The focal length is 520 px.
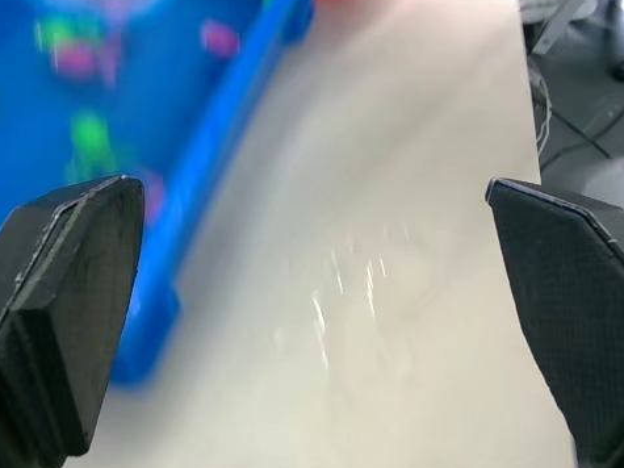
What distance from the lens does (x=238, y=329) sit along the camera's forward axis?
23.5 centimetres

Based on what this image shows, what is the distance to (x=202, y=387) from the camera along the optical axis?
0.219 meters

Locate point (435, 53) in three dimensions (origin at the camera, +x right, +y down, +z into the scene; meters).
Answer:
(0.087, -0.128, 0.365)

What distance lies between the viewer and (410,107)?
331mm

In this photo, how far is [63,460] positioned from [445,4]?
0.415m

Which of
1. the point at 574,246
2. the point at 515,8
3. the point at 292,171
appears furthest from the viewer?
the point at 515,8

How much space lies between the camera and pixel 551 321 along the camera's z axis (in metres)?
0.082

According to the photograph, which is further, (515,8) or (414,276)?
(515,8)

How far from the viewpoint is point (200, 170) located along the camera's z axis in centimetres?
18.6

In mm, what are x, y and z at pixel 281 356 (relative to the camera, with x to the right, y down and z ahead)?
(-14, 55, 233)

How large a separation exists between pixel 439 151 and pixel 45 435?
0.286 meters

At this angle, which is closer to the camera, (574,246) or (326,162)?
(574,246)

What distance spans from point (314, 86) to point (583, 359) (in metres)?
0.276

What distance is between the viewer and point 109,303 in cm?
7.6

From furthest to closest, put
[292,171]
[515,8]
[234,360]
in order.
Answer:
[515,8] > [292,171] > [234,360]

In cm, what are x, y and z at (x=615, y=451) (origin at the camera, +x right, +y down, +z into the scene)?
(4.0, 2.8, 6.9)

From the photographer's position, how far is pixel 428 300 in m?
0.261

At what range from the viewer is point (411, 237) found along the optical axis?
279 millimetres

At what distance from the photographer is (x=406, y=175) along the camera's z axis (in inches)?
11.83

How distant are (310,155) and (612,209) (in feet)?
0.745

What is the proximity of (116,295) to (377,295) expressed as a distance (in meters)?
0.190

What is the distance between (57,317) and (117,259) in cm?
2.3

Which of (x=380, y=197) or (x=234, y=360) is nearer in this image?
(x=234, y=360)
